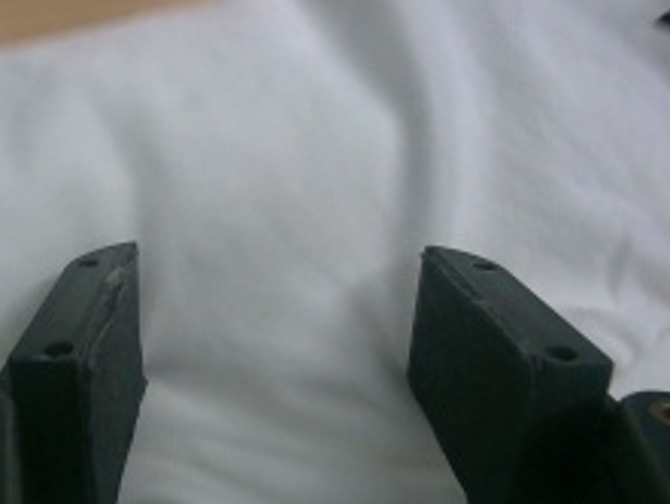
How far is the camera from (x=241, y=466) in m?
0.118

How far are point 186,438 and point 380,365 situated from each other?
0.157 ft

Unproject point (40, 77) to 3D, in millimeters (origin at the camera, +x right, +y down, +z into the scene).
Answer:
(-86, -52, 184)

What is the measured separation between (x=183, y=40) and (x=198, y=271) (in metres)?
0.093

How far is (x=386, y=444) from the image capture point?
0.134m

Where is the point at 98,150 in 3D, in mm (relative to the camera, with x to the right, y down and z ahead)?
(-64, -28, 173)

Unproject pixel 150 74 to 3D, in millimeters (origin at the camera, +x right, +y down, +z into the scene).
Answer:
(-56, -54, 196)

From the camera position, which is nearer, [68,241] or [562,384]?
[562,384]

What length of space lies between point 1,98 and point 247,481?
5.15 inches

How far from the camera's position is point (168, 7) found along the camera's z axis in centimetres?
23.6

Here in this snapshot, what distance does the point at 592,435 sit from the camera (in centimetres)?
8.2

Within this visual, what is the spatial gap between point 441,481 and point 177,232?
0.083 meters

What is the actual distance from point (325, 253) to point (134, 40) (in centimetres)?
9.8

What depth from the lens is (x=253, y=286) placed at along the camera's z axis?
0.157 m

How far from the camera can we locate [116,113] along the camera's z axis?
18.2cm

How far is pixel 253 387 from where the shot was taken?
13.5 cm

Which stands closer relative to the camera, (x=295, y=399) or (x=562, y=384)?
(x=562, y=384)

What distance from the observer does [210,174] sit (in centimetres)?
17.6

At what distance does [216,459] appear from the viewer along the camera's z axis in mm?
117
